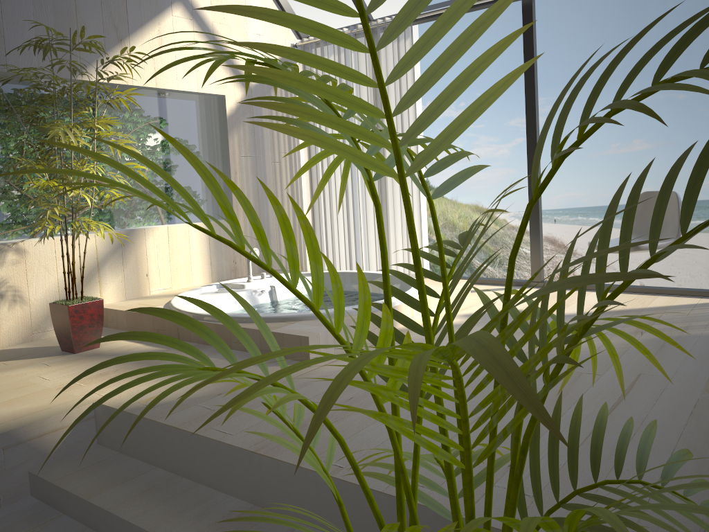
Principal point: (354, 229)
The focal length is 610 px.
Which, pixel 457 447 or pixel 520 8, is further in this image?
pixel 520 8

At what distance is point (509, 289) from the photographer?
1.80 feet

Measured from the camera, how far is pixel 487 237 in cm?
1427

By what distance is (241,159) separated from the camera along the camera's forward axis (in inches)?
193

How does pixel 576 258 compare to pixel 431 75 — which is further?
pixel 576 258

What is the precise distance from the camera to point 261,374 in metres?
2.70

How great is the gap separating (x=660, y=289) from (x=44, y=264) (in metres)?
3.82

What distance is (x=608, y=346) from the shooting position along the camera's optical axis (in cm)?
82

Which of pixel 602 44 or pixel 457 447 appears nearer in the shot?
pixel 457 447

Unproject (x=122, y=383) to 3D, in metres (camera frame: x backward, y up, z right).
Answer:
(-2.68, -0.68, -1.02)

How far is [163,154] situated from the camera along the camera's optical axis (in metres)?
4.38

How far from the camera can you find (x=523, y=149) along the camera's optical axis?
14.0 meters

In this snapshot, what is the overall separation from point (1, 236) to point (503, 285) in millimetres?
3322

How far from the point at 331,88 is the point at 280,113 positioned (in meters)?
4.83

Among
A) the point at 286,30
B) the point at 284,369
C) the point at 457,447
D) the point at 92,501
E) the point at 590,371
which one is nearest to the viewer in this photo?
the point at 284,369

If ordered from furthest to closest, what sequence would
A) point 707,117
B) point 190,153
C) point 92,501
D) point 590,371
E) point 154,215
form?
point 707,117
point 154,215
point 590,371
point 92,501
point 190,153

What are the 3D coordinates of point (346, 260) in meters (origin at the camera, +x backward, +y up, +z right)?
(-5.29, -0.27, -0.07)

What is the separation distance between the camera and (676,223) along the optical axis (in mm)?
3464

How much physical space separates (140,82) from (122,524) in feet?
10.1

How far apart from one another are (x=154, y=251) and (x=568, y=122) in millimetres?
11609

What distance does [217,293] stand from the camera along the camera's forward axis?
4.16m

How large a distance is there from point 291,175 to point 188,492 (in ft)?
11.8

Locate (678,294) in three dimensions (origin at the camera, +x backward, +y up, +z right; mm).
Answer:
(-3848, -407, 2032)
